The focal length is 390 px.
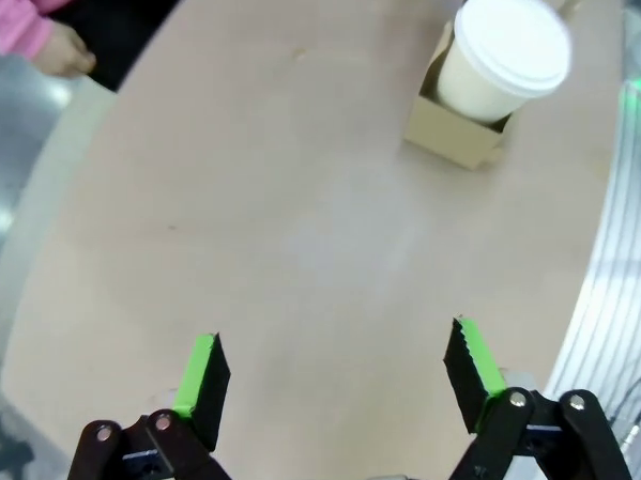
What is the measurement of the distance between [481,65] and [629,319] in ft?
1.700

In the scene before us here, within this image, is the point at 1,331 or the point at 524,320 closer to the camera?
the point at 524,320

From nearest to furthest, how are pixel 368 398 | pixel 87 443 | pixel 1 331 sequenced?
pixel 87 443
pixel 368 398
pixel 1 331

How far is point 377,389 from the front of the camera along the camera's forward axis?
1.175 ft

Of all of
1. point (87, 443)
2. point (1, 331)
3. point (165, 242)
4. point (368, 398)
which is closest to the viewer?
point (87, 443)

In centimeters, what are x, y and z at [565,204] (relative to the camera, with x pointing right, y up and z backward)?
(27.3, 3.9, -37.2)

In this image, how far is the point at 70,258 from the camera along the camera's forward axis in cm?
40.6

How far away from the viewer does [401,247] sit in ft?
1.242

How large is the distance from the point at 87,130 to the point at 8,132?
618 mm

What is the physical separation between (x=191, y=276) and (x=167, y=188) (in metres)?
0.103

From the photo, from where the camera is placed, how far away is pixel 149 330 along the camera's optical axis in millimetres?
385

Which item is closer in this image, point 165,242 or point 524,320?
point 524,320

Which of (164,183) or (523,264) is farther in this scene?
(164,183)

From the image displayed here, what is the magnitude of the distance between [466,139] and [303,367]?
0.267 metres

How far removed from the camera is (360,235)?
0.384 meters

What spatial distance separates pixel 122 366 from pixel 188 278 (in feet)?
0.431

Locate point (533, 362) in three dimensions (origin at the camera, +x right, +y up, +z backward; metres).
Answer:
(0.222, -0.128, -0.350)

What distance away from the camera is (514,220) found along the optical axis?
374 mm

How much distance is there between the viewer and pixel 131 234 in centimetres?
40.4

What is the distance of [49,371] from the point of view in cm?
38.6

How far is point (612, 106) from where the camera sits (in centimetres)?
38.5

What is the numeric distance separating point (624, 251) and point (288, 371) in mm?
548

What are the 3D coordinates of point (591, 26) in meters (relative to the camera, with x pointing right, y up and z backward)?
(0.396, 0.312, -0.404)
